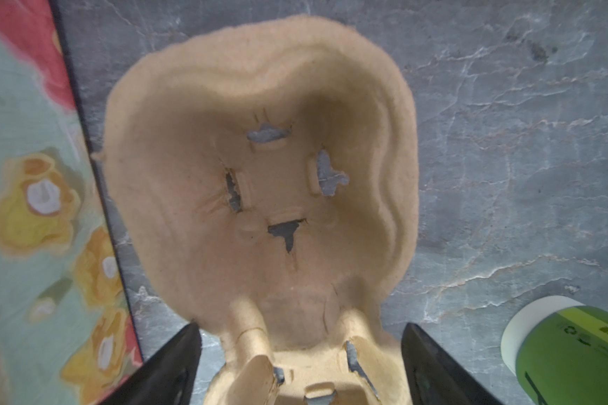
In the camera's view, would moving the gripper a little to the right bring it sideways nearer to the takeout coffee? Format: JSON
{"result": "yes"}
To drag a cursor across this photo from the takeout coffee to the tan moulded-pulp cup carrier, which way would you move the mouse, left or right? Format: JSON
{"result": "left"}
